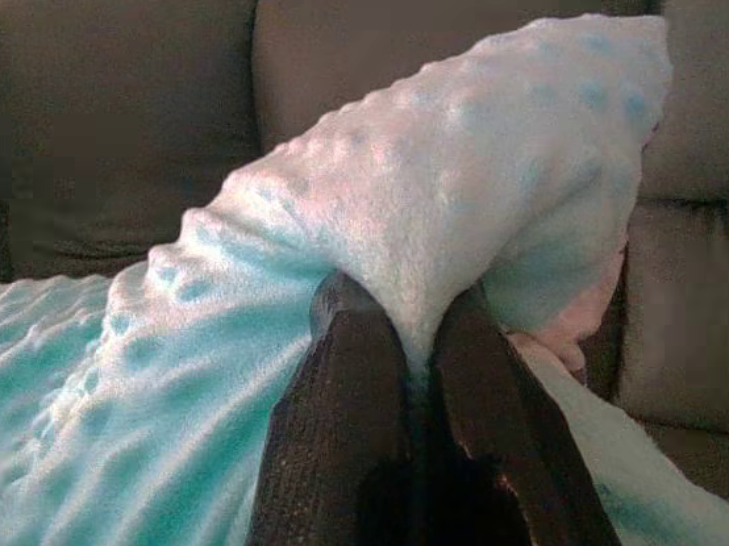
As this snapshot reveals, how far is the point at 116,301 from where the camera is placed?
0.440ft

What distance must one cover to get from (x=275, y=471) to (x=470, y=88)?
0.293 ft

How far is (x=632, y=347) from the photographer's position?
64.8 centimetres

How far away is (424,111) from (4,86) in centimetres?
97.8

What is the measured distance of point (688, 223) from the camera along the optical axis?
61.8cm

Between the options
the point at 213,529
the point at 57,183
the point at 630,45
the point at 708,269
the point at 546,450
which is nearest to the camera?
the point at 546,450

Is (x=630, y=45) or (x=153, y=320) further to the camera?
(x=630, y=45)

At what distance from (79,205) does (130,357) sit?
2.786 ft

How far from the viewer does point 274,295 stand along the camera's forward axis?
0.106m

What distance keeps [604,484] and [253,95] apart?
777mm

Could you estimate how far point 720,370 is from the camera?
596 mm

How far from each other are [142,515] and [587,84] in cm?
12.8

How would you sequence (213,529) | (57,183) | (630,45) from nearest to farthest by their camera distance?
1. (213,529)
2. (630,45)
3. (57,183)

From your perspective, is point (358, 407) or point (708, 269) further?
point (708, 269)

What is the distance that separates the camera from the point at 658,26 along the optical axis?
0.553 ft

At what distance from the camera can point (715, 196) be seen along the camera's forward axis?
59.9 centimetres

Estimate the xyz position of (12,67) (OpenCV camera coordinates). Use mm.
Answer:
(-566, -330, 822)

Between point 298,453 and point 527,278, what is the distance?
0.223 feet

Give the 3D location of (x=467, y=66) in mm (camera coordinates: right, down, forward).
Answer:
(26, -52, 133)

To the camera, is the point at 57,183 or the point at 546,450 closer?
the point at 546,450

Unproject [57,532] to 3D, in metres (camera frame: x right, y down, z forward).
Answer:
(-0.055, 0.046, 0.095)

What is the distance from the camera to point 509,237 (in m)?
0.095

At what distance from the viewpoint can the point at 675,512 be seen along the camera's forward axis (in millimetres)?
84
